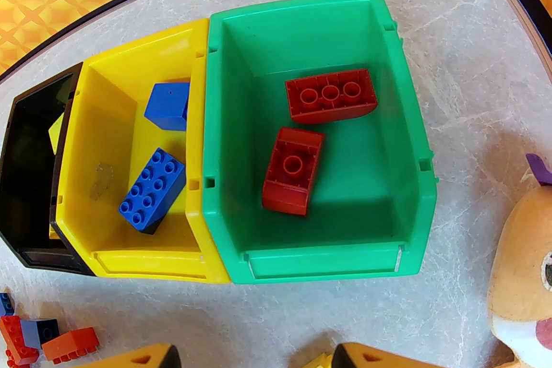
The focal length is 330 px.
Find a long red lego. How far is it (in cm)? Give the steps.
Location: (290, 175)
Edge pixels: (282, 211), (301, 129)
Span in the image = √((301 - 282)² + (211 - 129)²) = 84 px
Actual span ≈ 5.9 cm
Distance = focal length · actual span / span in the image = 330 · 5.9 / 84 = 23.2 cm
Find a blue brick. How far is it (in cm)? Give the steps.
Location: (158, 186)
Edge pixels: (132, 225), (176, 159)
Span in the image = √((176 - 132)² + (225 - 159)²) = 79 px
Actual span ≈ 6.3 cm
Distance = focal length · actual span / span in the image = 330 · 6.3 / 79 = 26.3 cm
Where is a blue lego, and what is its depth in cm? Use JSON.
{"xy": [166, 107], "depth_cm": 24.8}
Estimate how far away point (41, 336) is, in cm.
26.0
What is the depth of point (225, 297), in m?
0.238
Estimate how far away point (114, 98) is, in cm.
26.3
